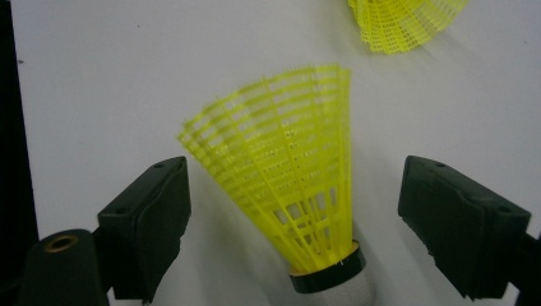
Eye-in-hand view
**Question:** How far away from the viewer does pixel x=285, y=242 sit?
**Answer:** 8.5 cm.

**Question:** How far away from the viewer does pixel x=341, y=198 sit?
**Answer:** 8.6 cm.

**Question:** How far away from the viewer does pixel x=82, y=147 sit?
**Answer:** 12.6 cm.

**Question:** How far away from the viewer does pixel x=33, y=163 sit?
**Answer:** 12.1 cm.

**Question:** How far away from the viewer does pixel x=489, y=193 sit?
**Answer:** 6.8 cm.

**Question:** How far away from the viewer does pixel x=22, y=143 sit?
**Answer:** 12.4 cm.

